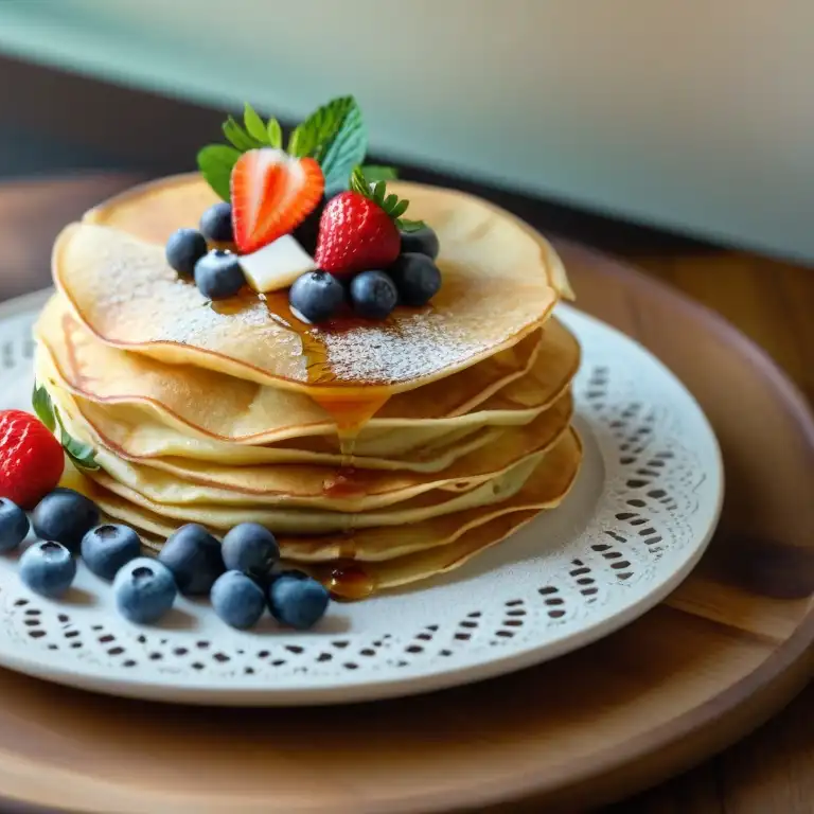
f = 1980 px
the strawberry with green stem at (361, 228) width (centimeters): 2.6
deeper object, the white ceramic plate vs the mint sprig at (307, 139): mint sprig
the crepe at (314, 479) z distance from camera (centimeters): 56.0
